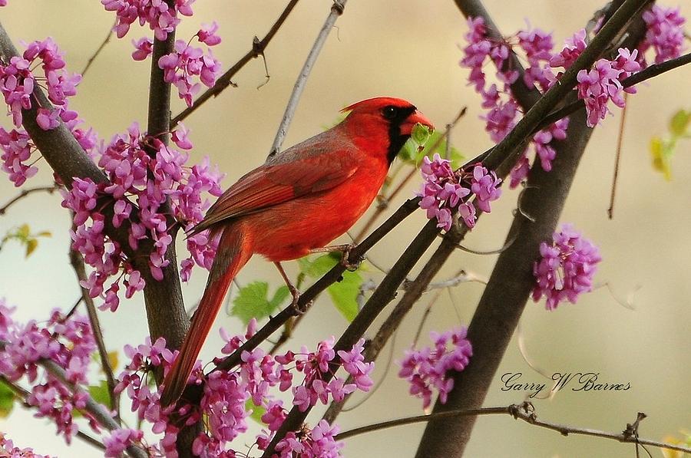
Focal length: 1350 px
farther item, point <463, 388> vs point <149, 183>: Point <463, 388>
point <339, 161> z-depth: 759 mm
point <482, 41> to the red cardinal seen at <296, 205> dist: 133 mm
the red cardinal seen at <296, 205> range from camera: 729 mm
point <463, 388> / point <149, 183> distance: 199 mm
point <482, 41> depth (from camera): 710 mm
